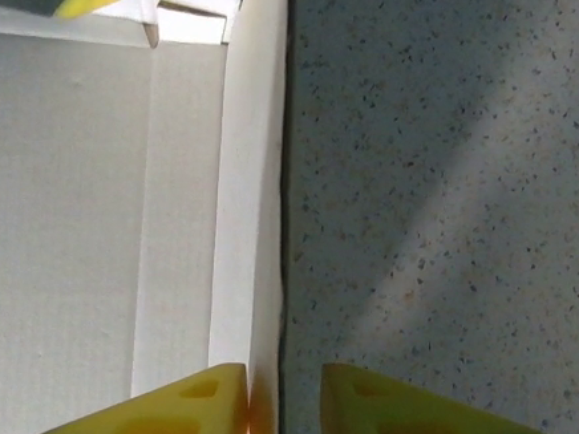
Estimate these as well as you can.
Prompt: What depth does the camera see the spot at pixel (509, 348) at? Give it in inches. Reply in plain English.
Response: 10 inches.

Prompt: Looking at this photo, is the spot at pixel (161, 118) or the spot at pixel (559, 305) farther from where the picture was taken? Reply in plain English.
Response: That would be the spot at pixel (559, 305).

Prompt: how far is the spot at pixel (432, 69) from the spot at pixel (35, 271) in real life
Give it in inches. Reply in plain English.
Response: That's roughly 7 inches.

